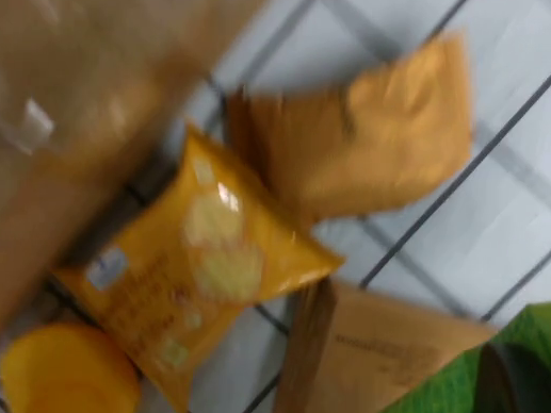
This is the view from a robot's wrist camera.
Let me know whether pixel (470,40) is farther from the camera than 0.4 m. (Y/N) N
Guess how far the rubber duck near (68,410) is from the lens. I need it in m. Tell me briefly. It's 0.219 m away.
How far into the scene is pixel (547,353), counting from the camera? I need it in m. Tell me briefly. About 0.102 m.
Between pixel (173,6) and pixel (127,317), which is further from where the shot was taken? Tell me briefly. Pixel (127,317) is farther.
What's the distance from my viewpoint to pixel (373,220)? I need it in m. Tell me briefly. The depth is 0.239 m.
